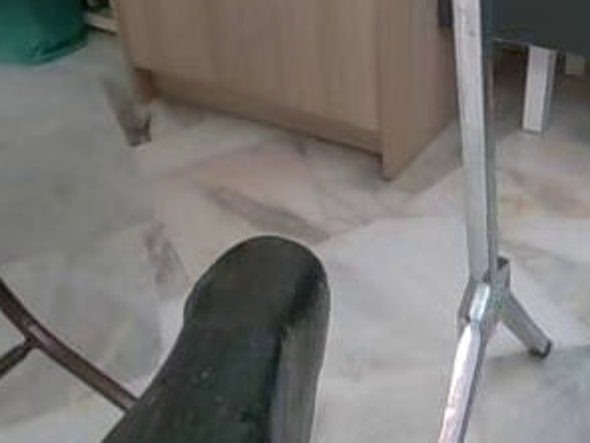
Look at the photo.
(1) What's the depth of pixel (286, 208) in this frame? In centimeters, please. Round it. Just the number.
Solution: 126
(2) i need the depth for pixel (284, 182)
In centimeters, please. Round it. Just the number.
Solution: 131
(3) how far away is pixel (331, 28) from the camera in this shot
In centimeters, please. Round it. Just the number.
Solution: 121
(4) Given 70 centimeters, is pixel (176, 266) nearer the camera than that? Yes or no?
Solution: no
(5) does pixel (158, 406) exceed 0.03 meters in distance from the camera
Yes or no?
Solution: yes
